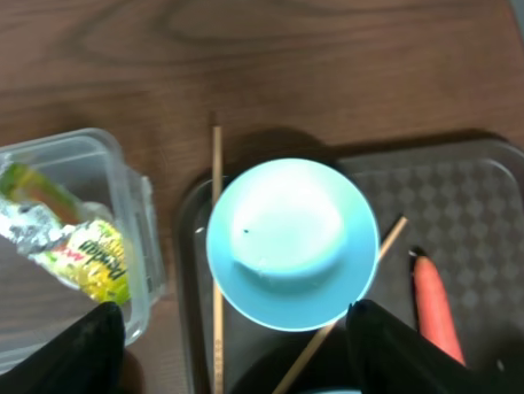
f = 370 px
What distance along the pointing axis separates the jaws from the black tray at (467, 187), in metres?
Around 0.20 m forward.

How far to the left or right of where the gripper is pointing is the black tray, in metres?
0.19 m to the right.

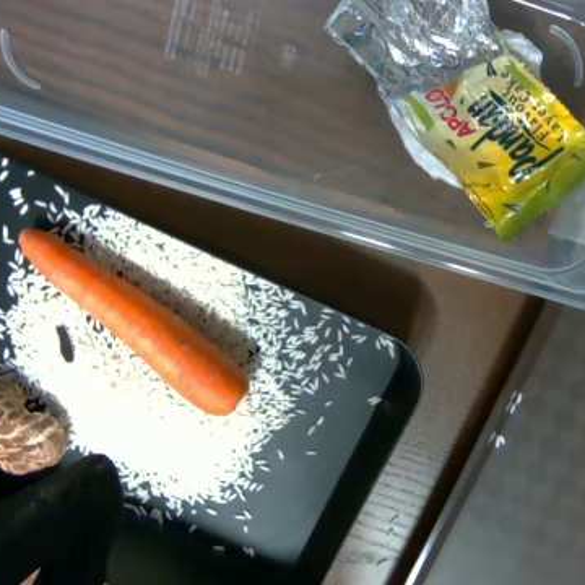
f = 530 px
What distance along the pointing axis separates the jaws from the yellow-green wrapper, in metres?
Around 0.17 m forward.

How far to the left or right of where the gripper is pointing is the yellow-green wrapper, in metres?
0.06 m to the right.

